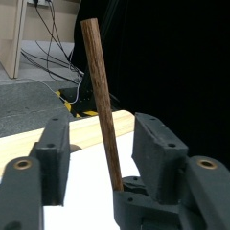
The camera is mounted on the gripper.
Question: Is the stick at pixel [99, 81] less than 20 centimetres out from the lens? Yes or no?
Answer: yes

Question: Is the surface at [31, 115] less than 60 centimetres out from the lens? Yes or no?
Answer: no

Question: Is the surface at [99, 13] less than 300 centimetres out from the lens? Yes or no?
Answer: yes

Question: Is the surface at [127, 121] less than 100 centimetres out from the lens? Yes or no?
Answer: yes

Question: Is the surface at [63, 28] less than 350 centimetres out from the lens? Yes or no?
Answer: yes

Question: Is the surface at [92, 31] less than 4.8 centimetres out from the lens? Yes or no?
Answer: no

